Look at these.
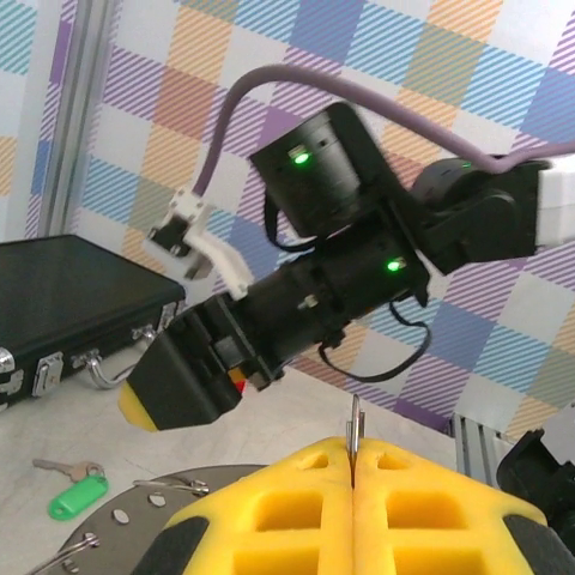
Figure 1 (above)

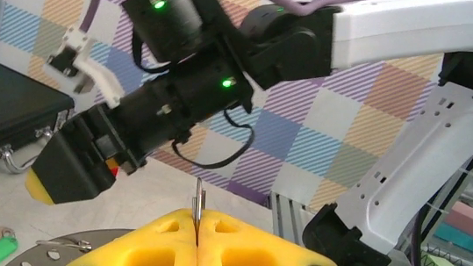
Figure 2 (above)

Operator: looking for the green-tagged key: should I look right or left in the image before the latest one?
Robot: left
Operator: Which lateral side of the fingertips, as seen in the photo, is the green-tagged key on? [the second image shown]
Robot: left
